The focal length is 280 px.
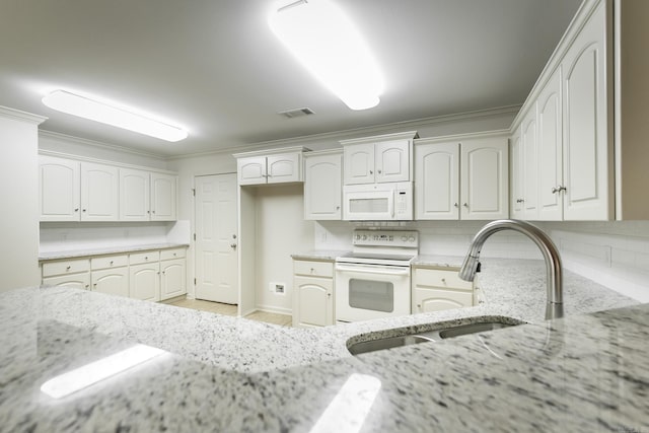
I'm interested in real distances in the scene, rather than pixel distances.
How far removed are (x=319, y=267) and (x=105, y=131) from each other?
306 centimetres

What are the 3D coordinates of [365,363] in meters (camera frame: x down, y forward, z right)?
(0.24, 0.44, 0.07)

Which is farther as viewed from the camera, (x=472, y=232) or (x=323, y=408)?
(x=472, y=232)

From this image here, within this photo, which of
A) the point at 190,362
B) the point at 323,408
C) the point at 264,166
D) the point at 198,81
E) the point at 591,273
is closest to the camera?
the point at 323,408

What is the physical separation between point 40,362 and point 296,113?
2713 millimetres

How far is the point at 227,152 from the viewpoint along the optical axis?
423 centimetres

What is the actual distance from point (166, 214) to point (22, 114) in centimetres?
214

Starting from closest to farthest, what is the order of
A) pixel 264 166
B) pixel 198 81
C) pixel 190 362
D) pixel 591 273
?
pixel 190 362 → pixel 591 273 → pixel 198 81 → pixel 264 166

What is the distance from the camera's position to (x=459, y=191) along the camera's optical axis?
267 centimetres

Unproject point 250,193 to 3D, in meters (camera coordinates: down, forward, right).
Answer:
(-0.33, 3.90, -1.03)

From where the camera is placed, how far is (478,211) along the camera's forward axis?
262cm

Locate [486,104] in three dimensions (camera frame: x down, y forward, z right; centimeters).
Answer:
(-107, 267, 156)

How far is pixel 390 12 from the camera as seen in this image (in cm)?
145

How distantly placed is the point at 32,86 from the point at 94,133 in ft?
4.51

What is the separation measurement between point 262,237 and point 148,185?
1.92 meters

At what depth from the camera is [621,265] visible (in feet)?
4.74

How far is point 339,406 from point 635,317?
0.86 m

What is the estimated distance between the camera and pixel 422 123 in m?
3.07

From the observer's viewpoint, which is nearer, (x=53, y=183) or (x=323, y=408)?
(x=323, y=408)

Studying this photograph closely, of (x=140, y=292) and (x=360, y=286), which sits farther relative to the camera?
(x=140, y=292)

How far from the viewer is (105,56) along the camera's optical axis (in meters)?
1.80

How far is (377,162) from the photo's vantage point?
293 cm

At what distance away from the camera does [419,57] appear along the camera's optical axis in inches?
73.2
